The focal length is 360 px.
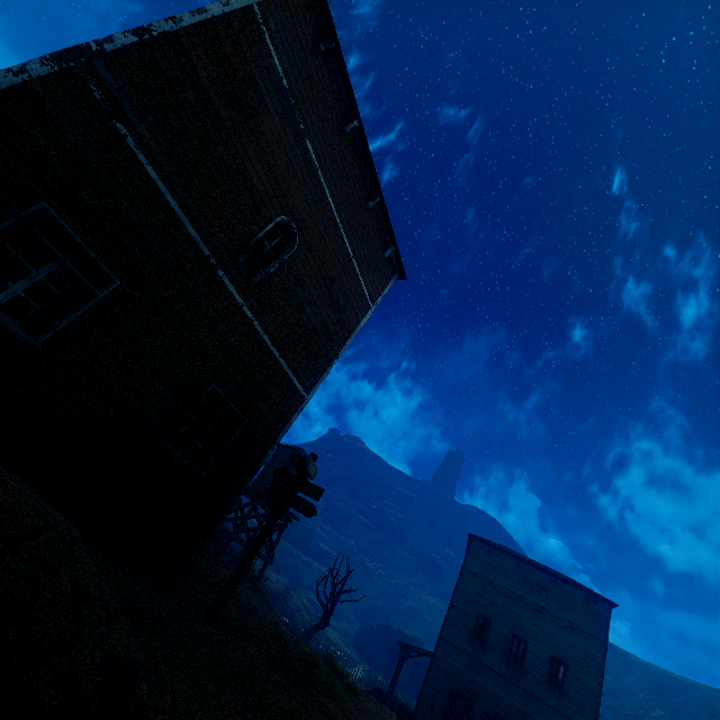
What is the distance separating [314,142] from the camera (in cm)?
902

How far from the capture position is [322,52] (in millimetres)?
8781

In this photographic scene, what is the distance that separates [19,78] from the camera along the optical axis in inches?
184

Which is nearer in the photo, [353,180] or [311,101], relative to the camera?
[311,101]

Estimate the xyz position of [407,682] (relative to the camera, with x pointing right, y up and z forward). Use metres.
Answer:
(5.41, -36.46, 40.72)

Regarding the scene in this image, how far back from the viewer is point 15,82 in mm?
4648

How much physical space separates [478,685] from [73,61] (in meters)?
28.2

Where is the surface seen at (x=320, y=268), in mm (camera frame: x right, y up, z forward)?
(-1096, 2517, 9883)

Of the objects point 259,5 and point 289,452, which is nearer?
point 259,5

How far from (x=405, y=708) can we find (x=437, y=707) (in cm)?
378

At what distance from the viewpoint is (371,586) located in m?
76.6

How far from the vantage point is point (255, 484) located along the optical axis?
19.3 meters

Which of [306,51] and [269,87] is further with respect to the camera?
[306,51]

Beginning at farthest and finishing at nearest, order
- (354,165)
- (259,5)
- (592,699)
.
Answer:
(592,699) → (354,165) → (259,5)

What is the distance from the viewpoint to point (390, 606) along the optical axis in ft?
242

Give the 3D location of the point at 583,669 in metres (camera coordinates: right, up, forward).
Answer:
(11.89, -16.51, 19.17)

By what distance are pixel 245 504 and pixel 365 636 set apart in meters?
41.8

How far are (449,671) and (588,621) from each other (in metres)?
8.36

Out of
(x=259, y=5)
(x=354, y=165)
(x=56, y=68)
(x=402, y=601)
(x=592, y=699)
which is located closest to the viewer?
(x=56, y=68)

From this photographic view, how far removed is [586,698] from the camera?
1848 cm

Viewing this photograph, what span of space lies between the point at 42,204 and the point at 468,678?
2666cm

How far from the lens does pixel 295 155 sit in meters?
8.59

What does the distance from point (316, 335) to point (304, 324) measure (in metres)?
0.61
